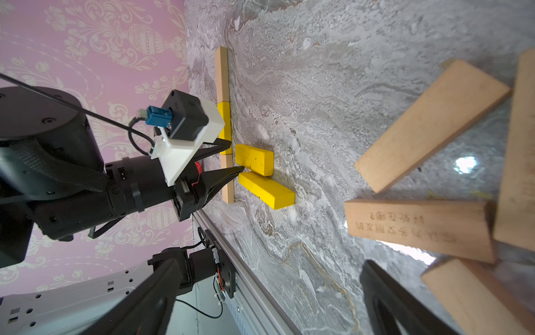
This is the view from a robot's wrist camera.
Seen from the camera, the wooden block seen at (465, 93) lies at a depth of 8.8 cm.
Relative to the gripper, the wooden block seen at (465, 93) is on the right.
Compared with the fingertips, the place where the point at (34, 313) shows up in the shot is lower.
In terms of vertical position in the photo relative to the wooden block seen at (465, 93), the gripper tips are further down.
